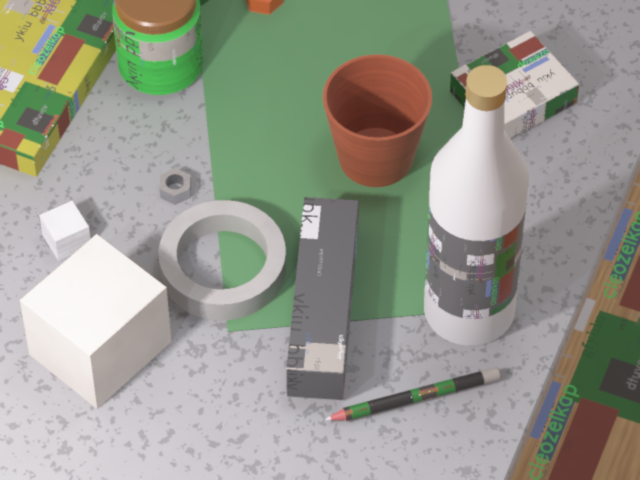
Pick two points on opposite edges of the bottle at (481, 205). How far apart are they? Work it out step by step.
Physical size ≈ 7.5 cm
Endpoints: (429, 200), (525, 210)
Size in the image = √((525 - 429)² + (210 - 200)²) = 97 px
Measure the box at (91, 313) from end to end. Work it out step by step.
Physical size ≈ 11.1 cm
Endpoints: (53, 271), (141, 368)
Size in the image = √((141 - 53)² + (368 - 271)²) = 131 px
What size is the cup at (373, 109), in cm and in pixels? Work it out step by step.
Physical size ≈ 11.1 cm
Endpoints: (351, 179), (390, 56)
Size in the image = √((390 - 351)² + (179 - 56)²) = 129 px
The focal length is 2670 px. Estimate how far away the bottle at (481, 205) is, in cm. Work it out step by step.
Depth = focal length × physical size / size in the image = 2670 × 7.5 / 97 = 206.4 cm
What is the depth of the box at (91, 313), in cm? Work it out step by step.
Depth = focal length × physical size / size in the image = 2670 × 11.1 / 131 = 226.2 cm
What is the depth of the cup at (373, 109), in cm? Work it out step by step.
Depth = focal length × physical size / size in the image = 2670 × 11.1 / 129 = 229.7 cm
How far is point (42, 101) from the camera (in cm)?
230.9
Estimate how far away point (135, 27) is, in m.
2.276
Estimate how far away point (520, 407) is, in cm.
216.4
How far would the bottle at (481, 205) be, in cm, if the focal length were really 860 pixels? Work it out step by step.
Depth = focal length × physical size / size in the image = 860 × 7.5 / 97 = 66.5 cm
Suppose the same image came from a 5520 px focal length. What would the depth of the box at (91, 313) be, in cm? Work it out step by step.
Depth = focal length × physical size / size in the image = 5520 × 11.1 / 131 = 467.7 cm
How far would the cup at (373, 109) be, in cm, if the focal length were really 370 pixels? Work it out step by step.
Depth = focal length × physical size / size in the image = 370 × 11.1 / 129 = 31.8 cm
